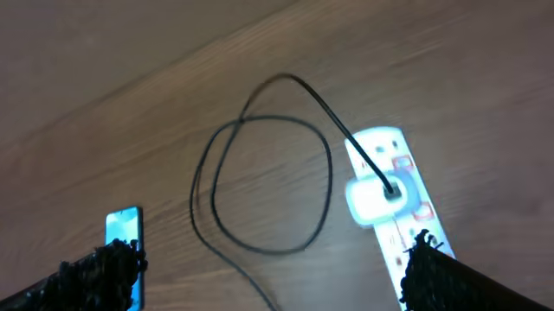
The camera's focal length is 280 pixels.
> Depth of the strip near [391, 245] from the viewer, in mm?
Its depth is about 293 millimetres.
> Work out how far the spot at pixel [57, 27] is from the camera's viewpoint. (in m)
Depth: 0.472 metres.
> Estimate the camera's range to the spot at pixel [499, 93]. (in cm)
I'd say 31.3 centimetres.
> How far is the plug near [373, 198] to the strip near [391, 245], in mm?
They're about 58 millimetres apart.
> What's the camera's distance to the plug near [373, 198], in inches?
That's 11.1 inches.
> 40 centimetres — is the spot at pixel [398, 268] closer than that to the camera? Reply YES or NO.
YES
